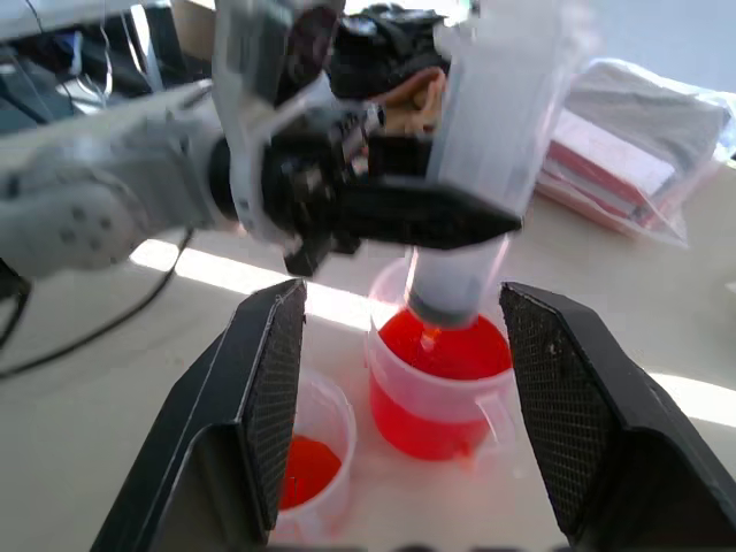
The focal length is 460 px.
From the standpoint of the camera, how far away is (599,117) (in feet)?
1.581

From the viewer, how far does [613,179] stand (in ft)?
1.383

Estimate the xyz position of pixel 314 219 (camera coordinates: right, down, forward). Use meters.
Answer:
(-0.020, -0.024, 0.193)

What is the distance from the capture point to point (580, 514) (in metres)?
0.067

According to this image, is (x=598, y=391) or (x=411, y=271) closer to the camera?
(x=598, y=391)

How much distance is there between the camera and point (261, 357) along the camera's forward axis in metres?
0.068

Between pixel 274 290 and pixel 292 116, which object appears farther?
pixel 292 116

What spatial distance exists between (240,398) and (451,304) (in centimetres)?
16.5

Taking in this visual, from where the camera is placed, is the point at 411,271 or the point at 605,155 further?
the point at 605,155

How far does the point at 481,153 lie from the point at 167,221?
15.6 centimetres

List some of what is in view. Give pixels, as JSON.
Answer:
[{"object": "little red liquid", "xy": [305, 467]}]

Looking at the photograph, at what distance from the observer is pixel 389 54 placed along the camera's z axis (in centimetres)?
58.7

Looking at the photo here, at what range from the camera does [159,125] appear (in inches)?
8.30

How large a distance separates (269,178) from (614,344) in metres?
0.149

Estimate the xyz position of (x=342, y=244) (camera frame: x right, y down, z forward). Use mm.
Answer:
(-9, -14, 206)

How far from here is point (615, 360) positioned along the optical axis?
6.6cm

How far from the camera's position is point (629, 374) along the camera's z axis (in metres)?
0.064

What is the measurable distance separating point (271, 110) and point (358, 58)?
0.478 metres
